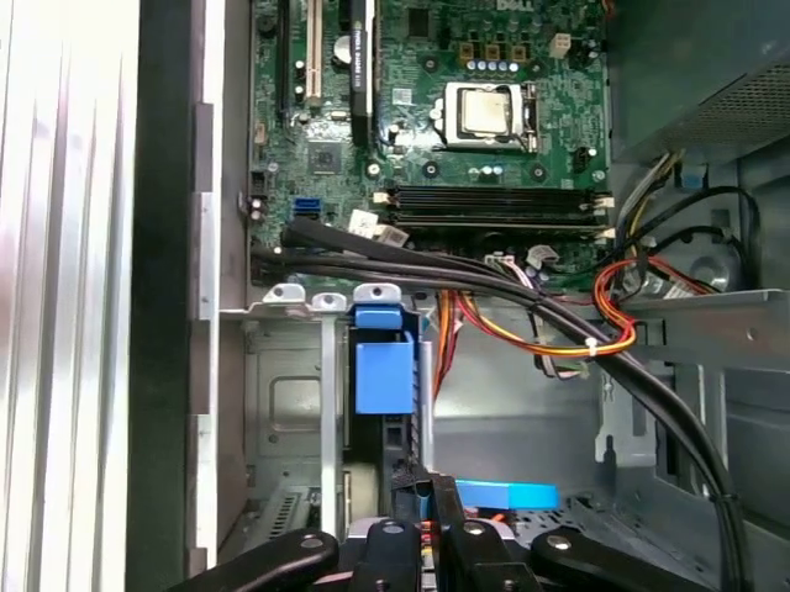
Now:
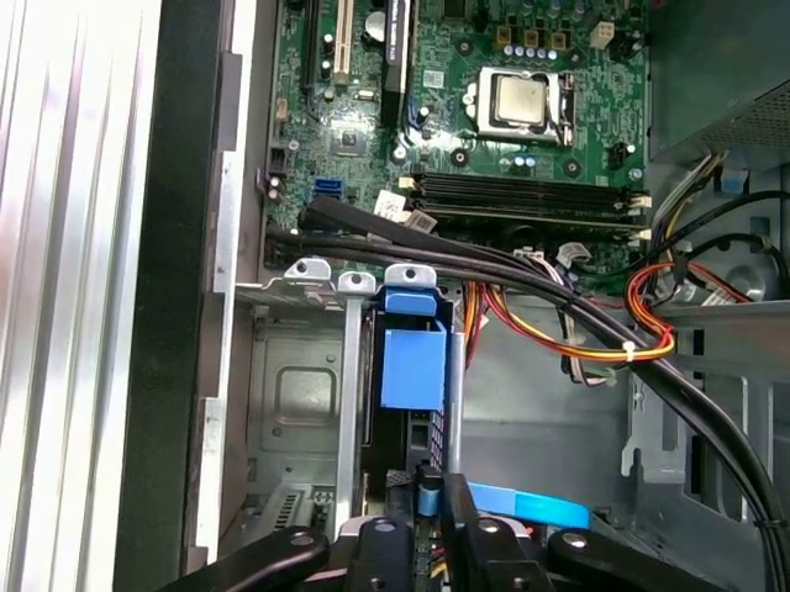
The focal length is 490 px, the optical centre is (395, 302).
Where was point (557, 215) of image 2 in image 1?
[525, 219]
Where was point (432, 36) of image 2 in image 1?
[399, 55]
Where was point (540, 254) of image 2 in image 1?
[510, 258]
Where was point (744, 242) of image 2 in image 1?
[706, 234]
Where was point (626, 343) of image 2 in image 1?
[588, 339]
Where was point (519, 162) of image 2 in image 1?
[487, 170]
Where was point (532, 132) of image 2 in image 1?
[498, 142]
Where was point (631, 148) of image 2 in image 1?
[592, 152]
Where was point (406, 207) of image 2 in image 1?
[381, 221]
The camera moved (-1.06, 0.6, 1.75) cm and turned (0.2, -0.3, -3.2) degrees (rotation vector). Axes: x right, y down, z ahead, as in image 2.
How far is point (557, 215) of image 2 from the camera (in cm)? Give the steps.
Same point in image 1: (525, 219)
Lens distortion: small
With the camera's turn undone = (525, 219) rotated by (-0.2, 0.3, 3.2) degrees = (532, 228)
Shift in x = 532 - 557 = -25 px
Pixels from centre = 532 - 395 = 137 px
Depth = (focal length * move right - pixels from centre * move ahead) / shift = (490 * (-1.06) - 137 * 1.75) / (-25) = (-519.4 - 239.75) / (-25) = -759.15 / (-25) = 30.4 cm
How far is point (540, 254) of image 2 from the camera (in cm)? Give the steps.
Same point in image 1: (510, 258)
Lens distortion: small
With the camera's turn undone = (510, 258) rotated by (-0.2, 0.3, 3.2) degrees = (515, 266)
Shift in x = 515 - 540 = -25 px
Pixels from centre = 515 - 395 = 120 px
Depth = (focal length * move right - pixels from centre * move ahead) / shift = (490 * (-1.06) - 120 * 1.75) / (-25) = (-519.4 - 210) / (-25) = -729.4 / (-25) = 29.2 cm
